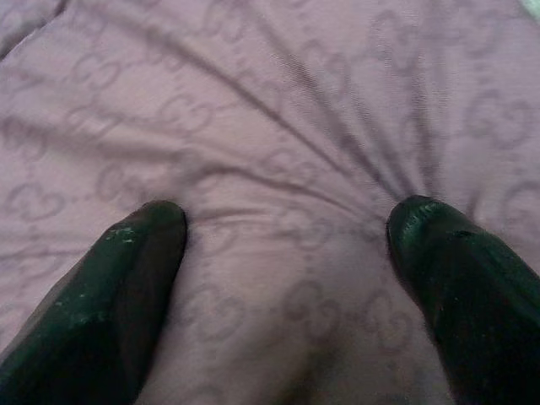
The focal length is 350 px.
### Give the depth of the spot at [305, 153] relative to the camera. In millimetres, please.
102 mm

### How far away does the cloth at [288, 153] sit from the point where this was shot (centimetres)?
10.3 cm

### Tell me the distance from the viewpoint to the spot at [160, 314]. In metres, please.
0.081 m

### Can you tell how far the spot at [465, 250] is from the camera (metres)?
0.068 m

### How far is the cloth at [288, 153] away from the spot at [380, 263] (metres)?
0.041 m

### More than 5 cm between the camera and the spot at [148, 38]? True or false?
true

